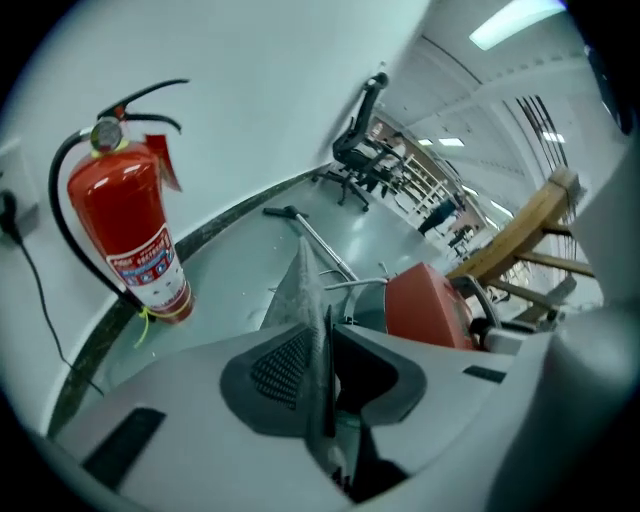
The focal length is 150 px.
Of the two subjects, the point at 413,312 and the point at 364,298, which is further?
the point at 364,298

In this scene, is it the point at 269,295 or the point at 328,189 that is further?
the point at 328,189

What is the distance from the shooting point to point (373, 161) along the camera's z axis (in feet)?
3.502

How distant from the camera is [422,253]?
1.861 meters

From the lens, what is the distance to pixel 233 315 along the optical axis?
39.2cm

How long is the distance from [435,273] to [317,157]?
1432 millimetres

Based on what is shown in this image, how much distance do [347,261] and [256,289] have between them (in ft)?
1.763

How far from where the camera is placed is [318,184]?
4.684ft

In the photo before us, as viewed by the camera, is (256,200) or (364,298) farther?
(256,200)

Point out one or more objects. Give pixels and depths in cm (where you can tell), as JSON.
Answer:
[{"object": "red fire extinguisher", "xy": [128, 225]}, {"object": "white wall", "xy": [261, 91]}, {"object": "metal tube", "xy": [324, 245], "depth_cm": 72.4}, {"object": "black office chair", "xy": [359, 151], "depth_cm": 106.6}]

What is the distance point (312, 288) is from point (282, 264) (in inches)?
19.47

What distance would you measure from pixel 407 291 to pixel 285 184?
984 millimetres

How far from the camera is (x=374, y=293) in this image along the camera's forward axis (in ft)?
0.678

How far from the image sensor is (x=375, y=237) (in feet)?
4.216

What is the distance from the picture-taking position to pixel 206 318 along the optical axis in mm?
346

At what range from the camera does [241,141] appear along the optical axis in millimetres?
355

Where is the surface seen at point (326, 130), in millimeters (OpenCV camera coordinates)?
(53, -932, 955)

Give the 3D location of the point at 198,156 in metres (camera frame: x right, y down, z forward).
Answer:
(-0.280, -0.224, 0.256)
